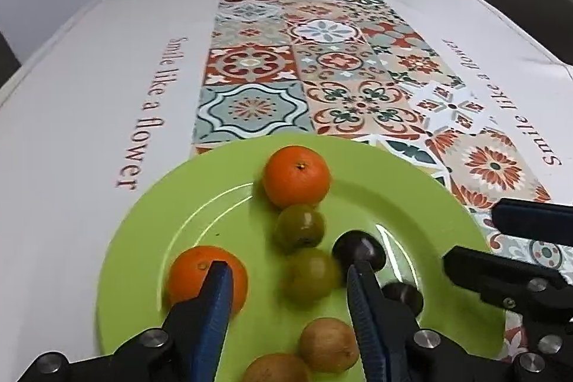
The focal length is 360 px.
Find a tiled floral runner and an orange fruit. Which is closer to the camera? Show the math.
Tiled floral runner: at (309, 50), depth ~ 40.9 cm
Orange fruit: at (295, 175), depth ~ 20.8 cm
Depths: 20.8 < 40.9
Answer: orange fruit
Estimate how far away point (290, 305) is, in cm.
18.3
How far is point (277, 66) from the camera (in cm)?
37.8
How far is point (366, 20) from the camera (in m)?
0.499
